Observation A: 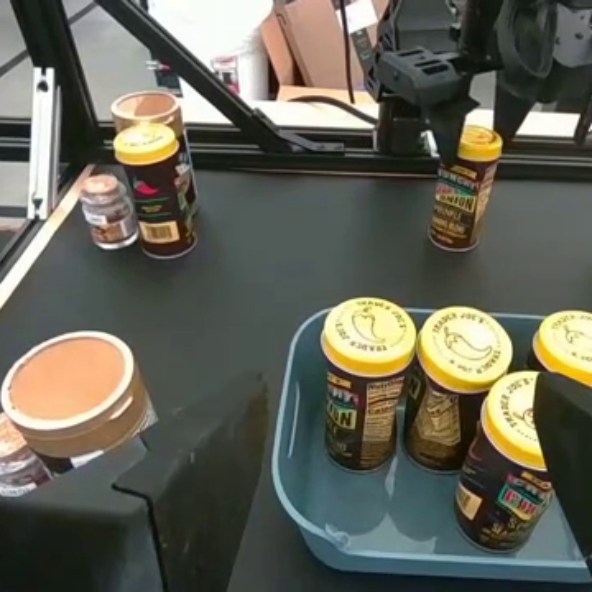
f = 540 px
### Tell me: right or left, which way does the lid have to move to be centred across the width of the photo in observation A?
left

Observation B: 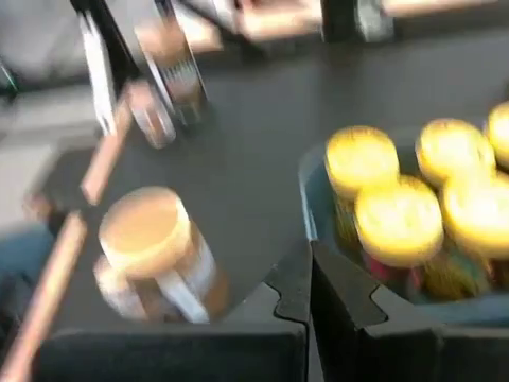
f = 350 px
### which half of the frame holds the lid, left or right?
right

